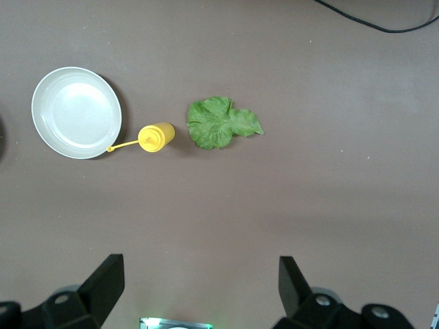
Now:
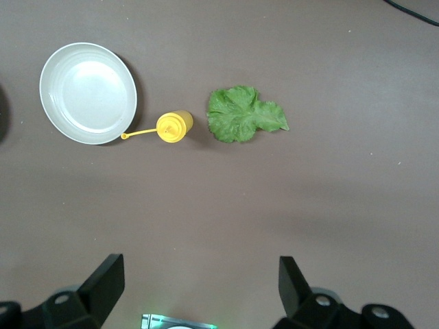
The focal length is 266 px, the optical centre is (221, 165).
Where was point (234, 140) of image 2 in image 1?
[213, 146]
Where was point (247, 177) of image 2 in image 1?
[229, 180]
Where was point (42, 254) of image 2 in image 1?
[42, 266]
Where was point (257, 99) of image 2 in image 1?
[232, 108]
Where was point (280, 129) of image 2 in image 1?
[255, 133]
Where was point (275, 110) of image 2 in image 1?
[249, 116]
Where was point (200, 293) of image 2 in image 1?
[194, 293]
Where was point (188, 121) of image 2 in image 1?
[168, 132]
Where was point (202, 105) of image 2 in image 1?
[182, 116]
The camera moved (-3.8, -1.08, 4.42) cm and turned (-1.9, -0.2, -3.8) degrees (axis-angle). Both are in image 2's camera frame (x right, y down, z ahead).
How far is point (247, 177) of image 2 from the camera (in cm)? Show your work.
In image 1: (229, 180)
Lens distortion: small
With the camera's turn undone = (229, 180) rotated by (1.9, 0.2, 3.8) degrees = (229, 172)
Shift in x = 229 − 247 = -18 px
Pixels from centre = 229 − 221 = 8 px
Depth = (focal length × move right − pixels from centre × move ahead) / shift = (266 × (-3.8) − 8 × 4.42) / (-18) = (-1010.8 − 35.36) / (-18) = -1046.16 / (-18) = 58.1 cm
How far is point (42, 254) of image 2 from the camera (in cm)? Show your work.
In image 1: (42, 266)
Lens distortion: small
With the camera's turn undone = (42, 266) rotated by (1.9, 0.2, 3.8) degrees = (39, 244)
Shift in y = 244 − 254 = -10 px
Pixels from centre = 244 − 165 = 79 px
Depth = (focal length × move down − pixels from centre × move ahead) / shift = (266 × (-1.08) − 79 × 4.42) / (-10) = (-287.28 − 349.18) / (-10) = -636.46 / (-10) = 63.6 cm
